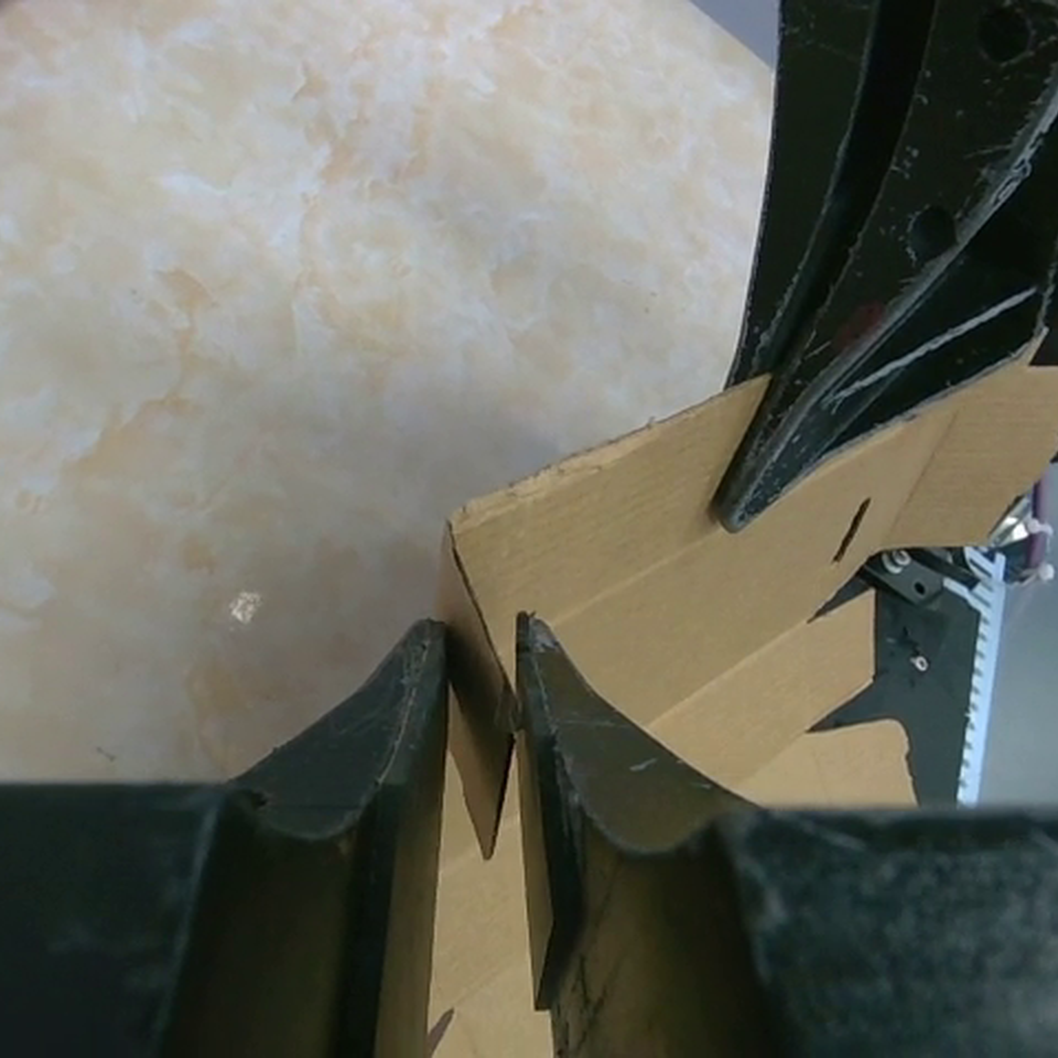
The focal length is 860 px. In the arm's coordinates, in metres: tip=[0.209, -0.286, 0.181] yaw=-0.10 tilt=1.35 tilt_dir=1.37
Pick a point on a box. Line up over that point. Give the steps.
Box: pixel (699, 627)
Where the gripper would land: (479, 641)
Offset right in the picture ≈ 0.089 m
Offset up in the picture ≈ 0.033 m
Picture right, in the arm's axes = (cos(yaw), sin(yaw)) = (cos(-0.10), sin(-0.10)) = (0.995, -0.100)
Picture up, in the arm's axes = (-sin(yaw), cos(yaw)) = (0.100, 0.995)
Move = offset right × picture right + offset up × picture up = 0.089 × (0.995, -0.100) + 0.033 × (0.100, 0.995) = (0.092, 0.024) m
Target = tip + move = (0.209, -0.286) + (0.092, 0.024) = (0.301, -0.262) m
Distance to move = √(0.092² + 0.024²) = 0.095 m
Lined up before the move (within 0.02 m)? 0.095 ≥ 0.02, so no
